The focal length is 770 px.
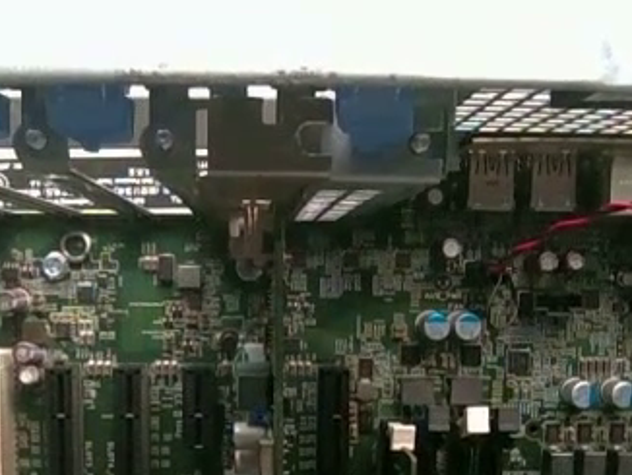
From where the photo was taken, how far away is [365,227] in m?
0.235

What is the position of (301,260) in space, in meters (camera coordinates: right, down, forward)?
(-0.005, 0.007, 0.234)

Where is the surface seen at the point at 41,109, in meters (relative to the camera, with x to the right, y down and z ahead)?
(-0.042, -0.019, 0.117)

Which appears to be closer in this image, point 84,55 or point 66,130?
point 84,55

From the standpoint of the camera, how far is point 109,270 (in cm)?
22.9

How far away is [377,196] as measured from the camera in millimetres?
154

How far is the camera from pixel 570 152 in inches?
8.72

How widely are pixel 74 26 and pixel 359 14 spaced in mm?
30

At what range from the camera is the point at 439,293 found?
0.236 metres

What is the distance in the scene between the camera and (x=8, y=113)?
11.6 cm

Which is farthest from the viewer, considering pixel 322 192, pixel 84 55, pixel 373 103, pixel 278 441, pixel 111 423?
pixel 111 423

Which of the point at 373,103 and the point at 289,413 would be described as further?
the point at 289,413

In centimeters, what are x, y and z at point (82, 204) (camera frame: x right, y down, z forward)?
(-6.2, -0.9, 20.2)

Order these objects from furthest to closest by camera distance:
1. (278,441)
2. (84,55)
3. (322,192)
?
(278,441) → (322,192) → (84,55)

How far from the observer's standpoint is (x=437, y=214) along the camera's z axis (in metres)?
0.234

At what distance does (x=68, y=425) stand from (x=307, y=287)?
8.4 centimetres

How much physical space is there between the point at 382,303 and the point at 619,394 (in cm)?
7.7

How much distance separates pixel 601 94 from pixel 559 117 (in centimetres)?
9.1

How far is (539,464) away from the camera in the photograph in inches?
9.27

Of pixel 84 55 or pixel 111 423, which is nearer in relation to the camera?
pixel 84 55

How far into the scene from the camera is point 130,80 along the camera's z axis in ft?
0.277

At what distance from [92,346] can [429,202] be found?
111mm

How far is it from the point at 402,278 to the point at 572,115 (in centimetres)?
7.6
